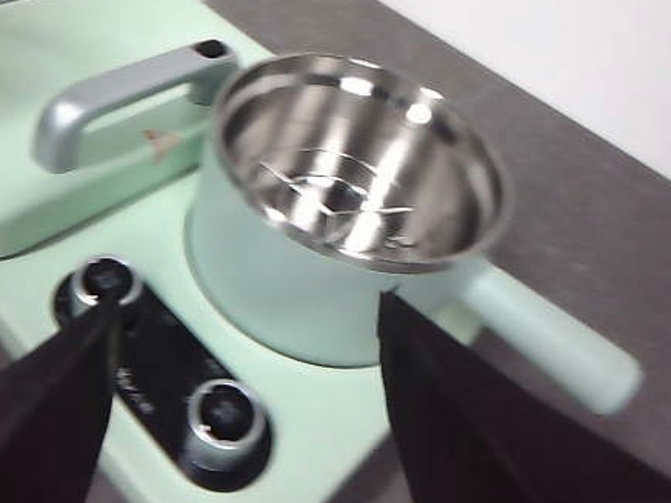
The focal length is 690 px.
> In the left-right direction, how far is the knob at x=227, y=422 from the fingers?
10 millimetres to the left
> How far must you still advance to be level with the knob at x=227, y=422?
136 millimetres
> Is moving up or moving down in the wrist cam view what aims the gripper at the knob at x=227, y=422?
down
